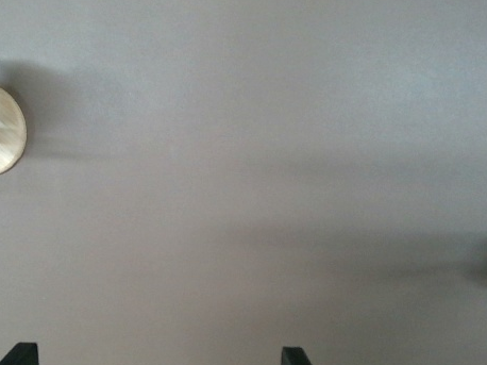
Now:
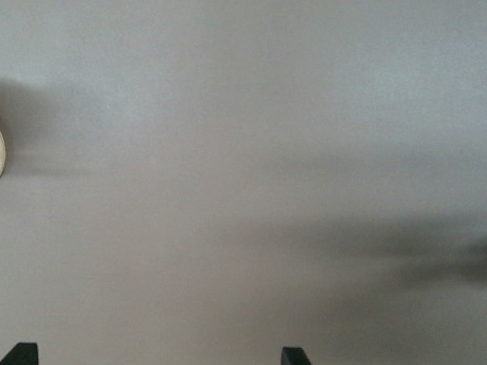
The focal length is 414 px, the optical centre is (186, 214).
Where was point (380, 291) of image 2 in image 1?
[386, 286]
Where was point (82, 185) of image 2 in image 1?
[100, 170]
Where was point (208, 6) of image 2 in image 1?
out of view
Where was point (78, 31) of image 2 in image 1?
[104, 17]
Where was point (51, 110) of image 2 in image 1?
[74, 94]
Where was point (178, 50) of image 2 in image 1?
[201, 41]
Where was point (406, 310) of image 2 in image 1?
[411, 306]
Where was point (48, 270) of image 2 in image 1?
[62, 253]
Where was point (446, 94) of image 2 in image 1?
[461, 96]
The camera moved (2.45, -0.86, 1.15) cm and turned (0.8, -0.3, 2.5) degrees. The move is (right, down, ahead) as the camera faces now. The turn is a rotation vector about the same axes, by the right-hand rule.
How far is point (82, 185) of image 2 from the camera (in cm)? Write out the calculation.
Same point in image 1: (100, 170)
Lens distortion: small
Without the rotation = (100, 170) rotated by (-0.8, 0.3, -2.5) degrees = (101, 180)
Parallax in x = 101 - 82 = 19 px
Pixels from centre = 101 - 186 = -85 px
Depth = (focal length * move right - pixels from centre * move ahead) / parallax = (414 * 2.45 - (-85) * 1.15) / 19 = (1014.3 - (-97.75)) / 19 = 1112.05 / 19 = 58.5 cm
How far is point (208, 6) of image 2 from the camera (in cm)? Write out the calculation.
Same point in image 1: out of view, so can't triangulate
Estimated depth ~ 52.1 cm
